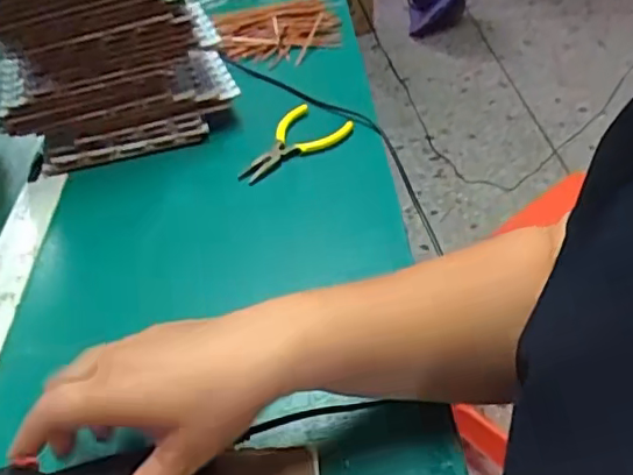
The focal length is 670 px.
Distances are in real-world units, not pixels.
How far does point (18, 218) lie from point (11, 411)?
0.224 metres

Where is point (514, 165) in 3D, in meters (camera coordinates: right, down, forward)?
(0.601, -0.217, 2.023)

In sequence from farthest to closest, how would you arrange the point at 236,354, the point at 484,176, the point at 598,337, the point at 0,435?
1. the point at 484,176
2. the point at 0,435
3. the point at 236,354
4. the point at 598,337

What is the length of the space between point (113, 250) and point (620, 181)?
1.660ft

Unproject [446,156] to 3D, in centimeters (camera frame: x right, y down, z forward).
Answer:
(40.2, -25.1, 207.1)

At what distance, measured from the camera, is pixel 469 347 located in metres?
0.352

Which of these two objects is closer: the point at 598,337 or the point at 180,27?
the point at 598,337

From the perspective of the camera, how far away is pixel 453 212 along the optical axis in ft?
6.006

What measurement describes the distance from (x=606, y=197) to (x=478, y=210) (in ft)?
5.342

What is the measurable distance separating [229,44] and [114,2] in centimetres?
25.0

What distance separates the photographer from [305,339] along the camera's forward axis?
33.1 cm

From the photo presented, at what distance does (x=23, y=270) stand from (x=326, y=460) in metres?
0.298

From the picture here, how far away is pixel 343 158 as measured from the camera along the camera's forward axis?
2.133 feet

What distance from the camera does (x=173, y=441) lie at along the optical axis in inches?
12.39

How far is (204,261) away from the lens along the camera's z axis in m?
0.688

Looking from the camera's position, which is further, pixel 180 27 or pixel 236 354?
pixel 180 27

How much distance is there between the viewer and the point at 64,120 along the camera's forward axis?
2.029 ft

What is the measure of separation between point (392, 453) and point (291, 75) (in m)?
0.507

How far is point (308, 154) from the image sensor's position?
25.01 inches

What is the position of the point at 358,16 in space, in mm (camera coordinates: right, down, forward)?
(176, -912, 2761)

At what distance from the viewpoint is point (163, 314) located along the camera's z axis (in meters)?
0.720

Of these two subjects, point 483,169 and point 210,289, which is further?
point 483,169

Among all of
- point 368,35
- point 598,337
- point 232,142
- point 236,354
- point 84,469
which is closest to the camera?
point 598,337
